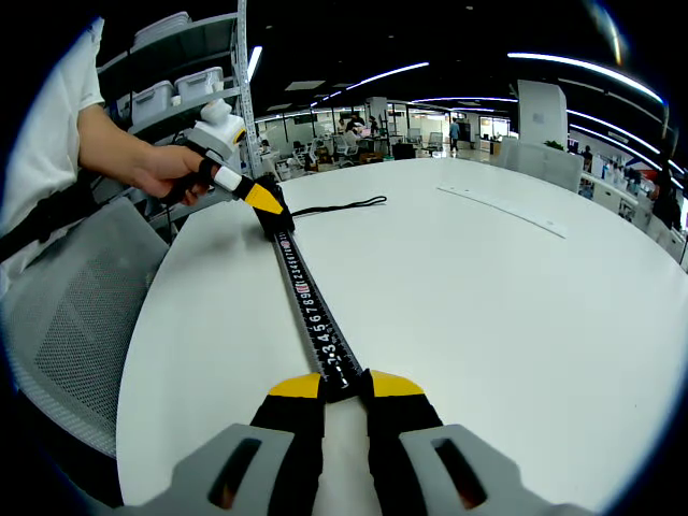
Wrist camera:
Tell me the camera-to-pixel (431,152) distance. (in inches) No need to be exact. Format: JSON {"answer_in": 187}
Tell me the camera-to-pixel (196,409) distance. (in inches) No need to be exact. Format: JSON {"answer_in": 4}
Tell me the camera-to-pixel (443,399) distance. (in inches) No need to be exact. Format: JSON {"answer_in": 4}
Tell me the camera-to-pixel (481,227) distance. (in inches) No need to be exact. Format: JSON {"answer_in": 11}
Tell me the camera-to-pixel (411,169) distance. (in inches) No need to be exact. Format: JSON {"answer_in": 27}
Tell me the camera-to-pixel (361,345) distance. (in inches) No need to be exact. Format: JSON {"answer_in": 6}
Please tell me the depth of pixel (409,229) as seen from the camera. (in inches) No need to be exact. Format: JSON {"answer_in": 12}
